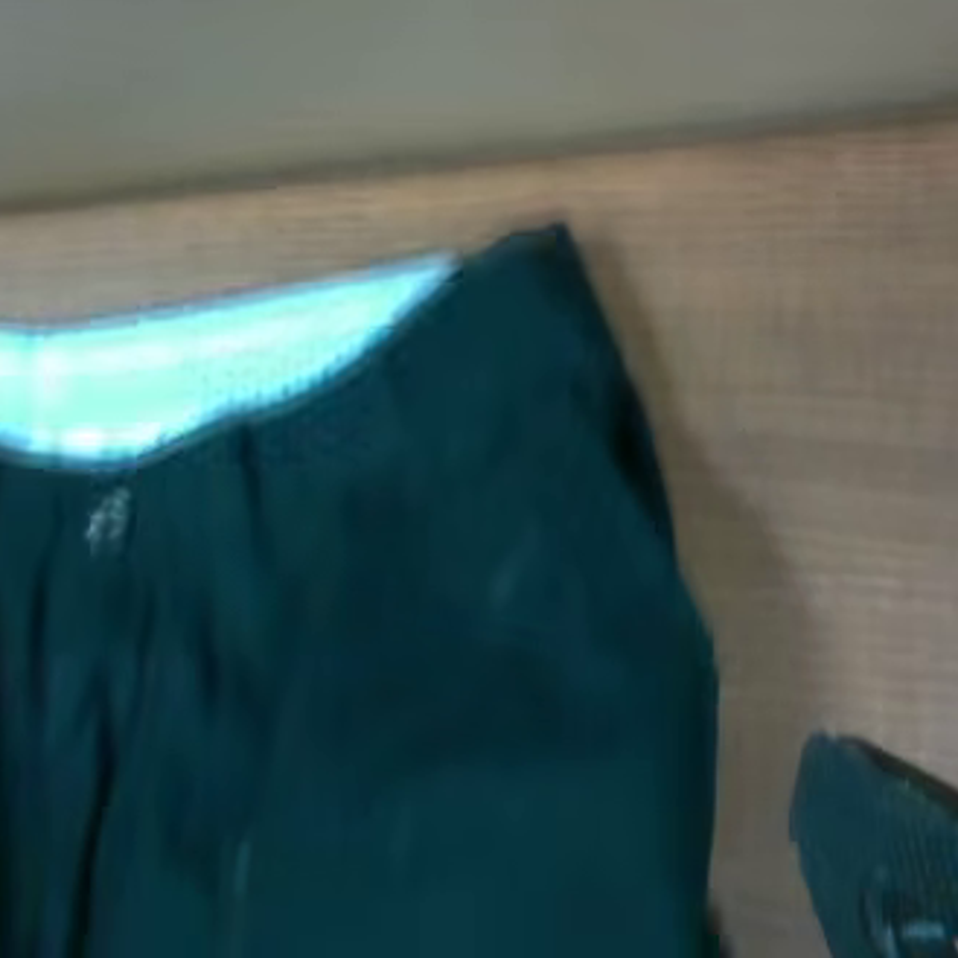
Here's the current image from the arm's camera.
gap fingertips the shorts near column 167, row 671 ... 23.3 cm.
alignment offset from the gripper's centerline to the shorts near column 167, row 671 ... Left 6.6 cm, then down 13.2 cm.
